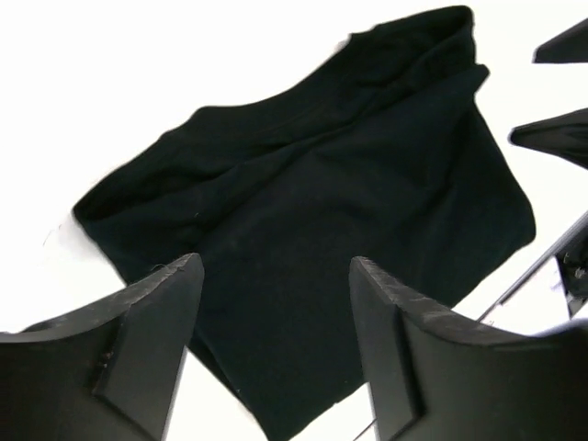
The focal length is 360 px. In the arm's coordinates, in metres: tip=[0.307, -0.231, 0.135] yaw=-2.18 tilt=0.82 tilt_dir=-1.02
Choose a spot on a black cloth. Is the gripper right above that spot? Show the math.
Black cloth: pixel (374, 160)
Spot straight below the gripper: (225, 231)
Error right in the picture ≈ 0.112 m
Error up in the picture ≈ 0.045 m
Picture right, in the arm's axes = (cos(yaw), sin(yaw)) = (cos(-2.18), sin(-2.18)) = (-0.572, -0.820)
Picture up, in the arm's axes = (-sin(yaw), cos(yaw)) = (0.820, -0.572)
Move = error right × picture right + error up × picture up = 0.112 × (-0.572, -0.820) + 0.045 × (0.820, -0.572) = (-0.027, -0.118) m
New position = tip + move = (0.307, -0.231) + (-0.027, -0.118) = (0.280, -0.349) m
Distance to move = √((-0.027)² + (-0.118)²) = 0.121 m
Lined up (within 0.02 m)? 0.121 ≥ 0.02, so no
